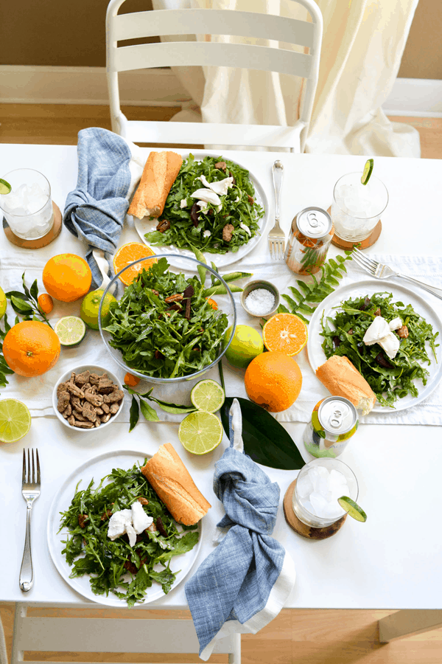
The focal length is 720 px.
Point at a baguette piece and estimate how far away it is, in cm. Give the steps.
Location: (175, 486)
Edges: (155, 452), (197, 521)
Apparent size = sqrt((197 - 155)**2 + (521 - 452)**2) = 81 px
Actual size ~ 11.0 cm
Depth = focal length * actual size / apparent size = 720 * 11.0 / 81 = 97.8 cm
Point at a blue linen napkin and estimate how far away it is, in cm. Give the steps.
Location: (99, 193)
Edges: (96, 286), (103, 130)
Apparent size = sqrt((103 - 96)**2 + (286 - 130)**2) = 156 px
Actual size ~ 25.3 cm
Depth = focal length * actual size / apparent size = 720 * 25.3 / 156 = 116.8 cm
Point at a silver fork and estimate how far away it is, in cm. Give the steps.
Location: (29, 500)
Edges: (25, 592), (31, 450)
Apparent size = sqrt((31 - 25)**2 + (592 - 450)**2) = 142 px
Actual size ~ 19.8 cm
Depth = focal length * actual size / apparent size = 720 * 19.8 / 142 = 100.4 cm
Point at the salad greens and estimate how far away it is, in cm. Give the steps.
Location: (119, 553)
Edges: (76, 487), (168, 592)
Apparent size = sqrt((168 - 76)**2 + (592 - 487)**2) = 140 px
Actual size ~ 18.6 cm
Depth = focal length * actual size / apparent size = 720 * 18.6 / 140 = 95.7 cm
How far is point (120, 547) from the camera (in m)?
0.959
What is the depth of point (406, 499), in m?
1.050
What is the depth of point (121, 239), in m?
1.186
